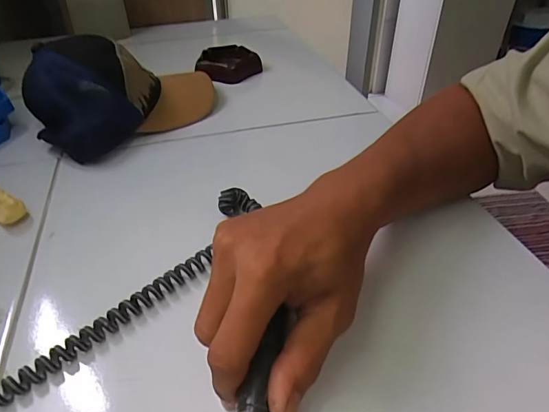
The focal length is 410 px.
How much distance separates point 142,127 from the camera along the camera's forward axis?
1.604 ft

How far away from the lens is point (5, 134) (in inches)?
19.36

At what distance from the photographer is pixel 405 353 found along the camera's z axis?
0.279 m

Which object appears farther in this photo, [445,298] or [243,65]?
[243,65]

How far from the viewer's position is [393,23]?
234.7 centimetres

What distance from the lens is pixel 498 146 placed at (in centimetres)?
36.8

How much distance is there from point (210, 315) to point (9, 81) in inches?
24.27

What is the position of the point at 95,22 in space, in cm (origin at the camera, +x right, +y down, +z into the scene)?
(-37.7, -38.6, 83.5)

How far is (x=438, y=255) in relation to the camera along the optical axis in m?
0.347

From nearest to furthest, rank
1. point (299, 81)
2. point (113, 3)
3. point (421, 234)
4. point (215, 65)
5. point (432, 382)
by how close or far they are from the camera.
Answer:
1. point (432, 382)
2. point (421, 234)
3. point (215, 65)
4. point (113, 3)
5. point (299, 81)

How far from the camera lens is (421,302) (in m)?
0.312

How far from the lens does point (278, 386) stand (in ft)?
0.695

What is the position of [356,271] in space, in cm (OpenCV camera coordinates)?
(4.9, 3.9, 25.2)

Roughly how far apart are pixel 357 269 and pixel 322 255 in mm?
34

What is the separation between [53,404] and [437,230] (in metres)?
0.317

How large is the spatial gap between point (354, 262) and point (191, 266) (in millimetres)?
133

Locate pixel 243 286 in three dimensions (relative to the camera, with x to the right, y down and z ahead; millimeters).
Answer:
(-17, 43, 218)

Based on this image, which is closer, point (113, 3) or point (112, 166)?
point (112, 166)

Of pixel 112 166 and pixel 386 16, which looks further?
pixel 386 16

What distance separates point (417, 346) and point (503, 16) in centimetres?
241.7

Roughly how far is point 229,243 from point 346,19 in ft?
5.463

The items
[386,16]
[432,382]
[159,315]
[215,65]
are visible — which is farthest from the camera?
[386,16]

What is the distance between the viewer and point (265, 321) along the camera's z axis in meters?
0.218
